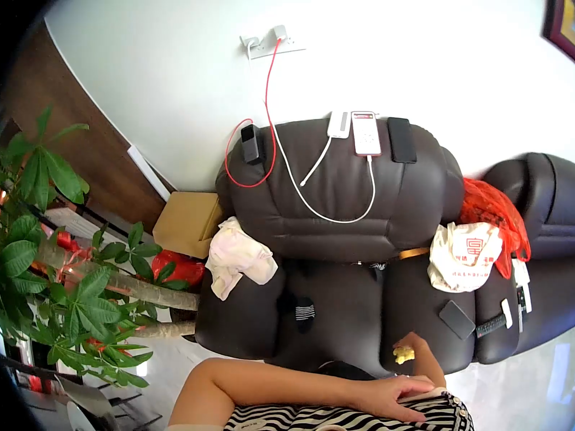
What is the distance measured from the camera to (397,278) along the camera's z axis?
0.831 metres

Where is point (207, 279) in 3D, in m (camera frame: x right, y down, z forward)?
(-0.353, 0.270, 0.887)

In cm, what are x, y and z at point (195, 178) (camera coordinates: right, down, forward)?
(-62.8, -25.2, 139.9)

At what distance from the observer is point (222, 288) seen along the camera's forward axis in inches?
33.41

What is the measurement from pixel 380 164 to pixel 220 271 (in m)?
0.731

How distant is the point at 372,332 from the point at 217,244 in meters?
0.740

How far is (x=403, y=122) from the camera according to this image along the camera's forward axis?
22.68 inches

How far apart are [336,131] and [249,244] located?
0.528 meters

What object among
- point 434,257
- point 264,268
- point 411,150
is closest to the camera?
point 411,150

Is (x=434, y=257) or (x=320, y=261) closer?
(x=434, y=257)

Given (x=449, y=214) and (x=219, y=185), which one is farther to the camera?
(x=219, y=185)

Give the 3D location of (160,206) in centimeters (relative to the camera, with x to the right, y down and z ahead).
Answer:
(-72.4, -5.6, 111.2)

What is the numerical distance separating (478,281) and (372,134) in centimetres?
64.6

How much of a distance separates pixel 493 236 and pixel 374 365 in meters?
0.697

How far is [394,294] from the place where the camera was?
31.20 inches

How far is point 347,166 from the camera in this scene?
2.048 feet

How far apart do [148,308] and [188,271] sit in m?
0.402

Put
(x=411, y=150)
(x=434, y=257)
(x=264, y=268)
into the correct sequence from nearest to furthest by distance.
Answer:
1. (x=411, y=150)
2. (x=434, y=257)
3. (x=264, y=268)

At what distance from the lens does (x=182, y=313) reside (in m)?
1.145

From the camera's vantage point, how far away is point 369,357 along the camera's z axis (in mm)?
736

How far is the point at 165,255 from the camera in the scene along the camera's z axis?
122.9cm

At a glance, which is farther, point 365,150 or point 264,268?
point 264,268

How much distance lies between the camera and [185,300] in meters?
0.868
